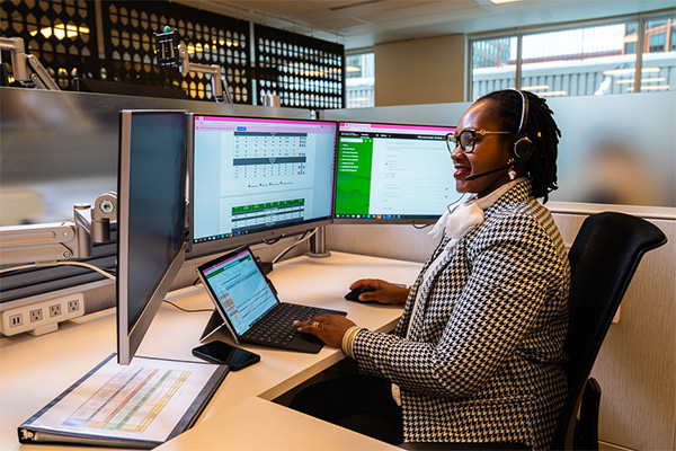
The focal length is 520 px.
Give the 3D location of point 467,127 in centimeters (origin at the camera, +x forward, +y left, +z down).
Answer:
(118, -29, -22)

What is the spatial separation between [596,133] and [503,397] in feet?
3.70

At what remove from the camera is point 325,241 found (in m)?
2.12

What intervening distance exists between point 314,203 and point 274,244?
344mm

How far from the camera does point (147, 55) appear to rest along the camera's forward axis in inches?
198

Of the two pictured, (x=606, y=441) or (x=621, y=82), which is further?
(x=621, y=82)

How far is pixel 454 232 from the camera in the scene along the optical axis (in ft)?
3.64

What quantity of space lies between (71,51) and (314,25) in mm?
3128

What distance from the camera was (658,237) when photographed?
0.90 m

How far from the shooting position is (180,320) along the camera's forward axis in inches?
52.7

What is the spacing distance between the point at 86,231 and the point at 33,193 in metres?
0.77

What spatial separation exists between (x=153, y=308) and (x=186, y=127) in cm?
48

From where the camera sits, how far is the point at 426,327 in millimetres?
1092

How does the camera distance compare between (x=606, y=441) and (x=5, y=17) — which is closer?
(x=606, y=441)

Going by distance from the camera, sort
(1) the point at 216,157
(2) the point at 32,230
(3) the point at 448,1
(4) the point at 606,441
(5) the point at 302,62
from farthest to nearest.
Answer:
(5) the point at 302,62
(3) the point at 448,1
(4) the point at 606,441
(1) the point at 216,157
(2) the point at 32,230

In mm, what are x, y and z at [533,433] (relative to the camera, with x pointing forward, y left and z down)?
(1005, -379, 403)

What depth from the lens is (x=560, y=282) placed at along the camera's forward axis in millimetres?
968

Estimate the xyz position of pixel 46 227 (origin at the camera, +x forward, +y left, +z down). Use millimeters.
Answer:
(844, 475, 3)

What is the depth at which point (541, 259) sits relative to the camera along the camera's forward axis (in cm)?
95

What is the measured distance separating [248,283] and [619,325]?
112 centimetres

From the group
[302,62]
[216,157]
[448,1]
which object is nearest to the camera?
[216,157]

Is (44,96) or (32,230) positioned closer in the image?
(32,230)

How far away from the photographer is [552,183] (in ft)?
4.15
